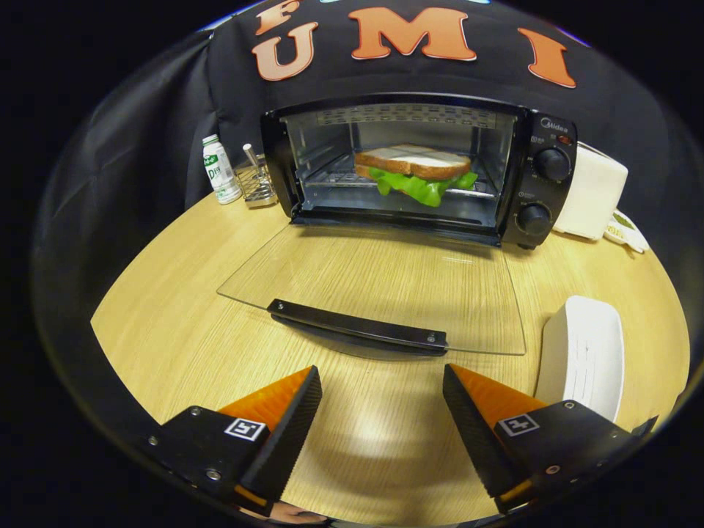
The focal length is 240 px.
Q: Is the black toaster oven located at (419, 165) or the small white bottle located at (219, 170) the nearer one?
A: black toaster oven
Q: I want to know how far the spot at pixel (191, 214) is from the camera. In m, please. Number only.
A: 0.470
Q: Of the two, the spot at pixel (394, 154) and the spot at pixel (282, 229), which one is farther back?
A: spot at pixel (282, 229)
